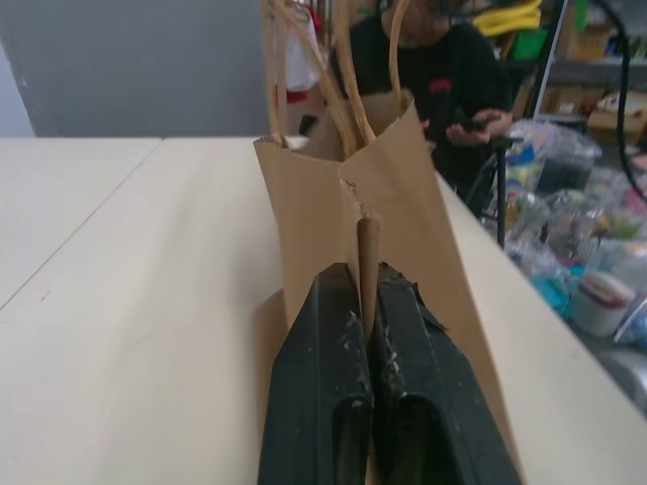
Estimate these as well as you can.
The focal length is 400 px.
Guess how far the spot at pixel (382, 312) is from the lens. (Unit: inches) 2.7
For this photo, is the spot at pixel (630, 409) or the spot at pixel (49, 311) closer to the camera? spot at pixel (630, 409)
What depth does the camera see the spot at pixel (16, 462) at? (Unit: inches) 7.9
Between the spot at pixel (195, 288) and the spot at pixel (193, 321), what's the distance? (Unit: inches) 1.6
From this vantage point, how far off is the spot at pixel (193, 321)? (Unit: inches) 11.5
